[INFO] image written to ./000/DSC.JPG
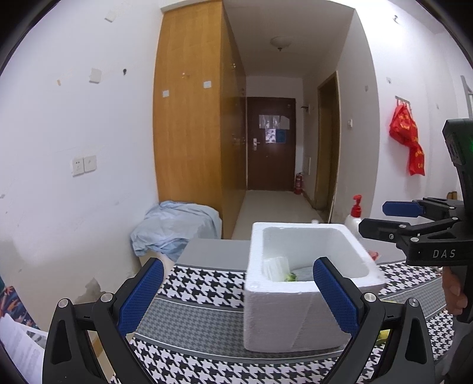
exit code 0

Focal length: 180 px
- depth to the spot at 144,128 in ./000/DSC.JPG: 4 feet
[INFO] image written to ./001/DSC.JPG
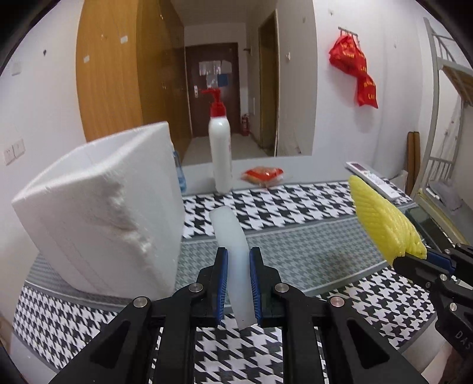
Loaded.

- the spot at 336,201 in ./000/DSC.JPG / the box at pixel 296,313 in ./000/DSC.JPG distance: 7 feet
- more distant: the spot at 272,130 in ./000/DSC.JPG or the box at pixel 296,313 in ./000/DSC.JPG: the spot at 272,130 in ./000/DSC.JPG
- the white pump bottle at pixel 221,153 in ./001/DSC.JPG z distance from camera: 1 foot
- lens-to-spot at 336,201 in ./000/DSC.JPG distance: 6 feet
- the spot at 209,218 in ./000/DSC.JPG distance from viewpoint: 4 feet
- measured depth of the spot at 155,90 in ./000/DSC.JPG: 4 feet
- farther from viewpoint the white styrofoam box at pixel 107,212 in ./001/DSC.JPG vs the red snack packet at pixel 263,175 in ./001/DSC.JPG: the red snack packet
